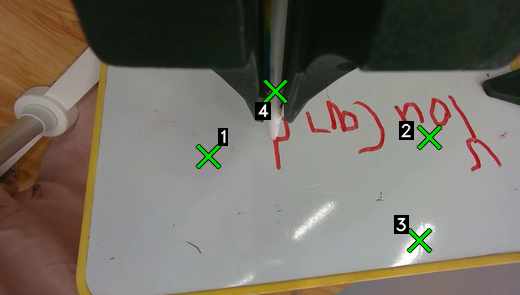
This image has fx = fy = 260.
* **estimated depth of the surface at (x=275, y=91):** 12.5 cm.
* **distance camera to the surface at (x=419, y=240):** 17.4 cm.
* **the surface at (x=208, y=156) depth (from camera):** 20.1 cm.
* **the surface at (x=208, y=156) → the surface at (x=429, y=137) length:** 16.8 cm.
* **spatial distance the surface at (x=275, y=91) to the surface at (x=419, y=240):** 14.1 cm.
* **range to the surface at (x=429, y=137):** 19.7 cm.
